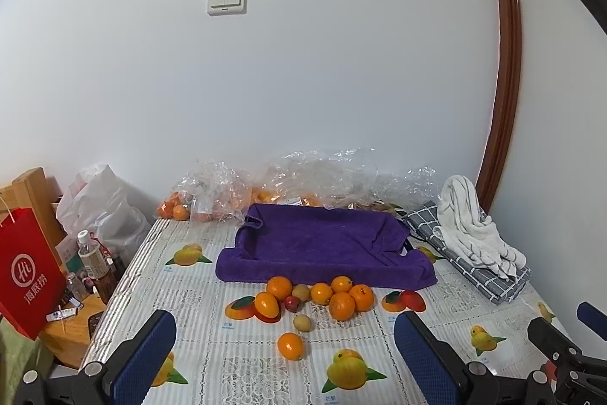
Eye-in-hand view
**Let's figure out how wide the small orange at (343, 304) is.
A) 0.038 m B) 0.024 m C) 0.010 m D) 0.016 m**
A

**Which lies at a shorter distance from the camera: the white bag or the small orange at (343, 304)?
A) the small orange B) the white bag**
A

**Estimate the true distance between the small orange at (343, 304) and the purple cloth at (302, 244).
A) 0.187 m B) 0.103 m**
A

